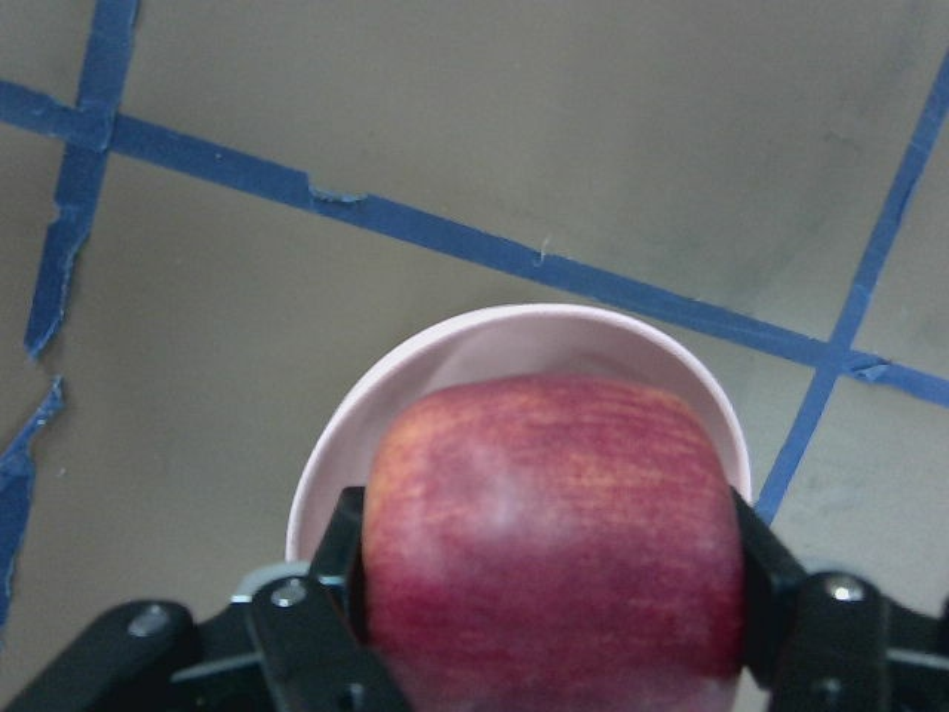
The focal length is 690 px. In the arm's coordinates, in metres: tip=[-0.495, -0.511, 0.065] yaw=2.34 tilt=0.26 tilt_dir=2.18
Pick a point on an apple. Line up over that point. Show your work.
Apple: pixel (552, 548)
Going straight down, the gripper lands at: (536, 521)
Error right in the picture ≈ -0.011 m, after correcting for the viewing angle (in raw pixels, the point is right of the landing spot)
Error up in the picture ≈ 0.019 m, after correcting for the viewing angle (in raw pixels, the point is below the landing spot)
Picture right, in the arm's axes = (cos(yaw), sin(yaw)) = (cos(2.34), sin(2.34)) = (-0.696, 0.718)
Picture up, in the arm's axes = (-sin(yaw), cos(yaw)) = (-0.718, -0.696)
Move = error right · picture right + error up · picture up = -0.011 · (-0.696, 0.718) + 0.019 · (-0.718, -0.696) = (-0.006, -0.021) m
Target = tip + move = (-0.495, -0.511) + (-0.006, -0.021) = (-0.501, -0.532) m
Distance to move = √((-0.006)² + (-0.021)²) = 0.022 m
Already lined up (within 0.02 m)? 0.022 ≥ 0.02, so no
